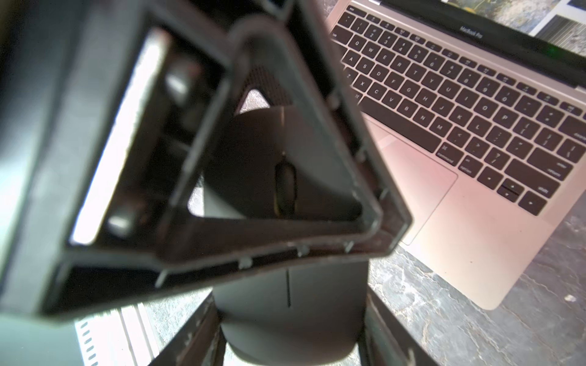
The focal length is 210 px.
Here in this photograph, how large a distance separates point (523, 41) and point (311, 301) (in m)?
0.301

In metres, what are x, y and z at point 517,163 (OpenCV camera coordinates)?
(0.221, -0.014, 0.198)

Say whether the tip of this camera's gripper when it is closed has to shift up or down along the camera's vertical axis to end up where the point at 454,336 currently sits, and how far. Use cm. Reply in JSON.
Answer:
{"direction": "down", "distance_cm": 9.3}

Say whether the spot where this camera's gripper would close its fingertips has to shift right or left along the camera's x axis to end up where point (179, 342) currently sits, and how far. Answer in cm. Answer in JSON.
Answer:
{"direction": "left", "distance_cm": 3.4}

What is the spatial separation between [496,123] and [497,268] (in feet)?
0.434

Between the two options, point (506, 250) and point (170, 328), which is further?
point (170, 328)

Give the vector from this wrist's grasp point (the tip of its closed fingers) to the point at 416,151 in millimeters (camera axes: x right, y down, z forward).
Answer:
(137, -79, 128)

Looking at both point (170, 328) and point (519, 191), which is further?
point (170, 328)

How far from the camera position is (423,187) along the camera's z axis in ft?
0.712

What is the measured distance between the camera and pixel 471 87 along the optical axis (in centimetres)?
21.6

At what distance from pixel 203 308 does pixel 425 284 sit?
0.743ft

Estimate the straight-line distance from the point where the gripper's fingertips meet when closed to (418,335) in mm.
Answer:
198

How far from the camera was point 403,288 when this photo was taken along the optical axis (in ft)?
0.710

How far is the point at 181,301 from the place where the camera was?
0.280m

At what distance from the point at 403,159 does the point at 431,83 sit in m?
0.085

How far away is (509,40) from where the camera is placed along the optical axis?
20.3 cm

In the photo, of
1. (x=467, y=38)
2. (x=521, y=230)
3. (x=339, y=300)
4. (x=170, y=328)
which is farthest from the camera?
(x=170, y=328)

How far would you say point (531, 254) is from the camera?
0.188 meters

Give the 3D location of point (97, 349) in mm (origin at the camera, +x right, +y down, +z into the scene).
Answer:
(-282, 235, 301)

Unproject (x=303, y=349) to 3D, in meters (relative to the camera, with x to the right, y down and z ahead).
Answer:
(0.005, 0.059, 0.076)

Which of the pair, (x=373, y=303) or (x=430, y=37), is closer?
(x=373, y=303)

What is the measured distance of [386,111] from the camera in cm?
23.5

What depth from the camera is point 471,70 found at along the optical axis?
21.9 centimetres

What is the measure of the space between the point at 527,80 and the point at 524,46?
0.101 feet

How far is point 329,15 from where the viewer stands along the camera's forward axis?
10.55 inches

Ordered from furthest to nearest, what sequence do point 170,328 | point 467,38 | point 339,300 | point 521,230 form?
point 170,328, point 467,38, point 521,230, point 339,300

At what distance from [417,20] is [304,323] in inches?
12.23
